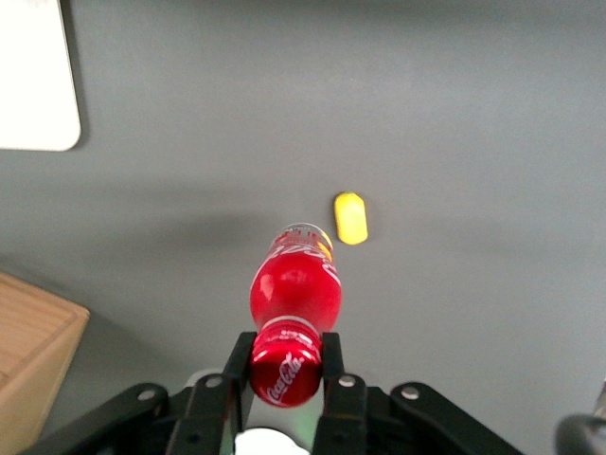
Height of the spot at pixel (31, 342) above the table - 10.2 cm
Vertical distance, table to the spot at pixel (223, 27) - 0.0 cm
